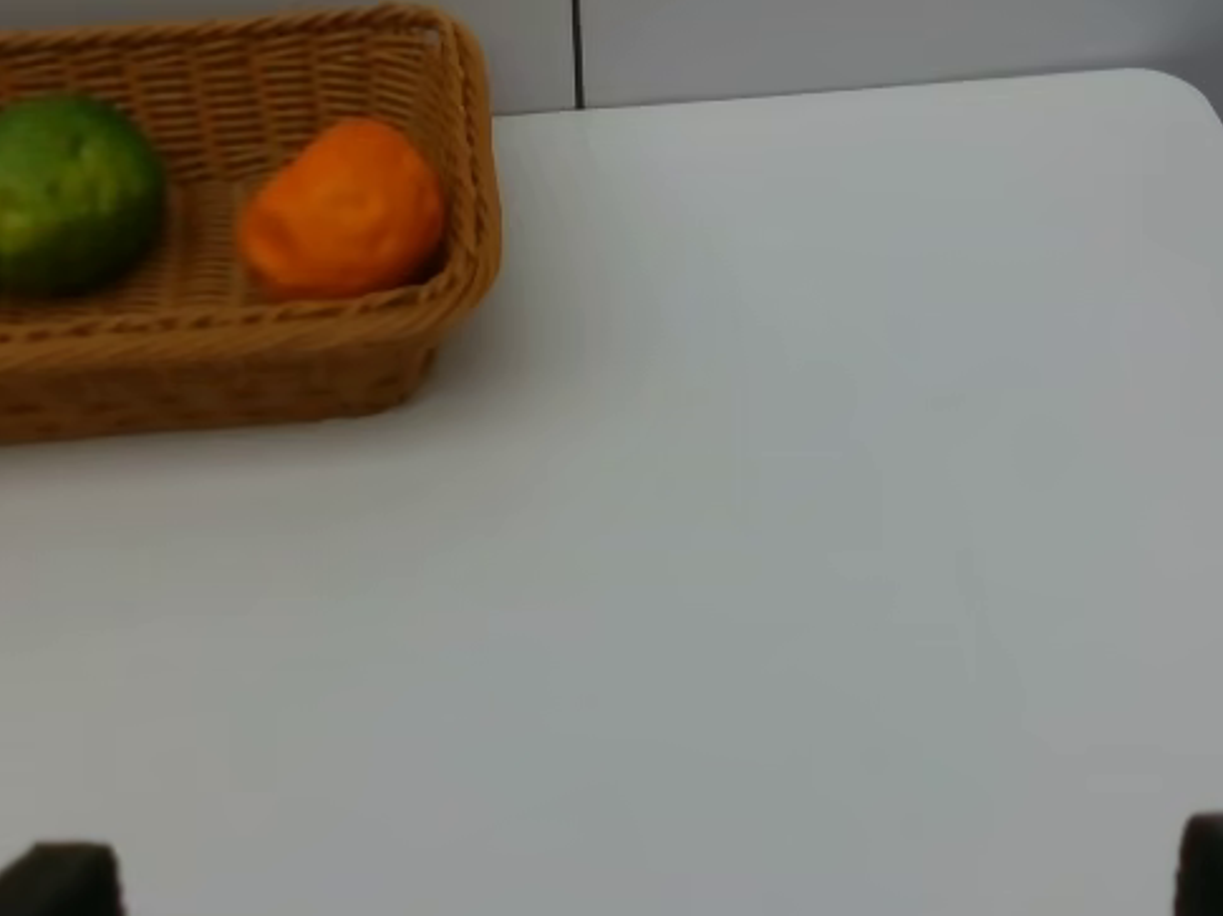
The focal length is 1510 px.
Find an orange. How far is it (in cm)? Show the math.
Position in the image: (344, 225)
Endpoints: (276, 294), (417, 153)
Span in pixels = √((417 - 276)² + (294 - 153)²) = 199 px
Real span ≈ 7.0 cm
Depth = focal length × real span / span in pixels = 1510 × 7.0 / 199 = 53.1 cm
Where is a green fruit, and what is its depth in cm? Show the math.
Position in the image: (54, 187)
Endpoints: (54, 97), (54, 293)
Span in pixels = 293 - 97 = 196 px
Real span ≈ 7.2 cm
Depth = focal length × real span / span in pixels = 1510 × 7.2 / 196 = 55.5 cm
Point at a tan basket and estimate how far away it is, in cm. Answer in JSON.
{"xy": [182, 346], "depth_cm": 48.5}
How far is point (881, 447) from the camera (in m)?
0.540
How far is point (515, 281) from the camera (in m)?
0.613
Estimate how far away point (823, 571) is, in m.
0.500
